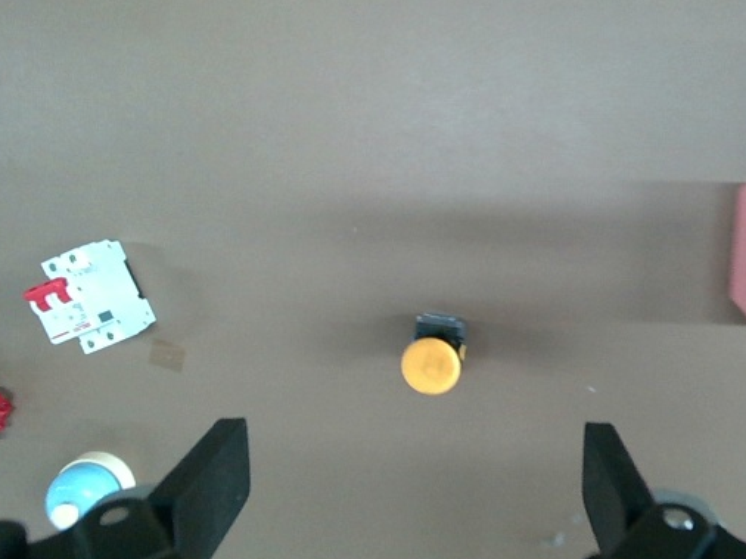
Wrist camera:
I'd like to know the width of the yellow button. Use cm. Return JSON.
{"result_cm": 4.0}

Estimate depth: the yellow button. Use cm. Return JSON.
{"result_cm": 38.5}

